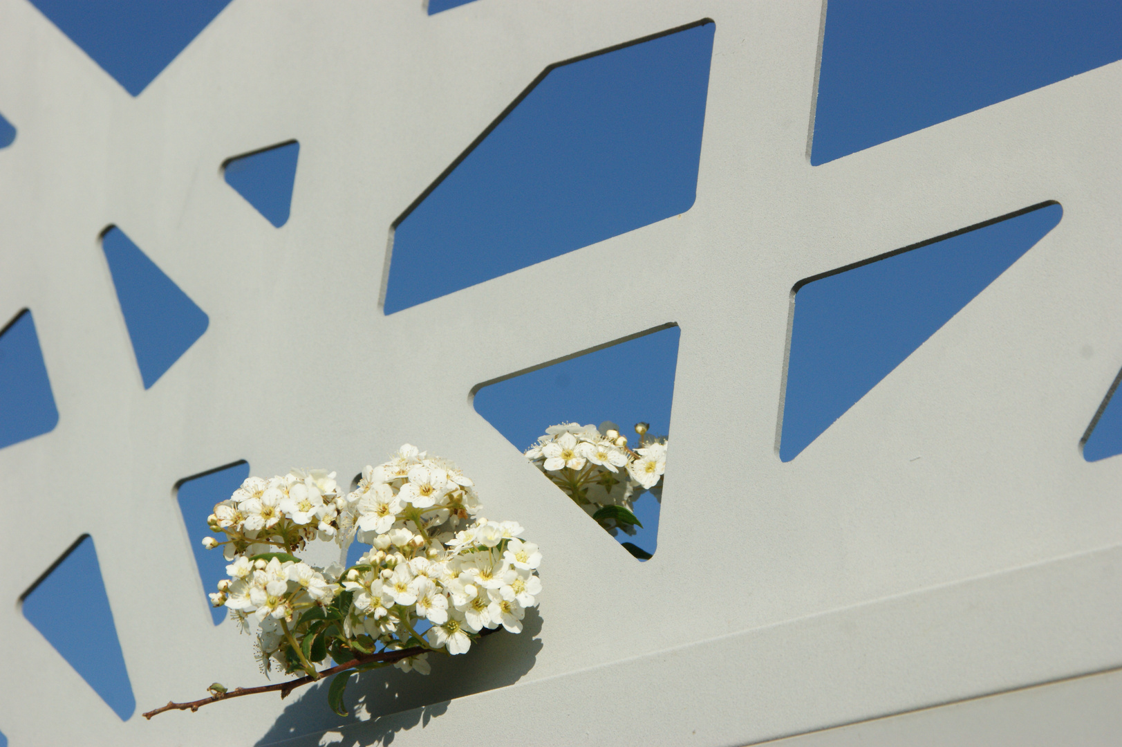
Tell me the distance from the viewpoint to the brown branch at (304, 678). Answer in mm.
About 460 mm
how long the white flower cluster at (385, 579) is in mm?
About 97 mm
Could you work out the distance between the brown branch at (304, 678) and the white flower cluster at (385, 579) in mm?
About 47 mm
